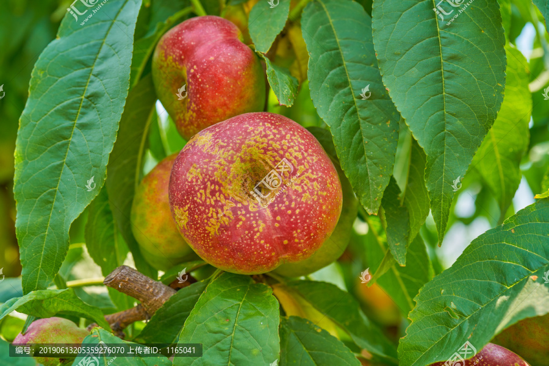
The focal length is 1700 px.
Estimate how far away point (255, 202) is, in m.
0.66
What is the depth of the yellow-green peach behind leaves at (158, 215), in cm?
71.5
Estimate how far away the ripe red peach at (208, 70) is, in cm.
69.5
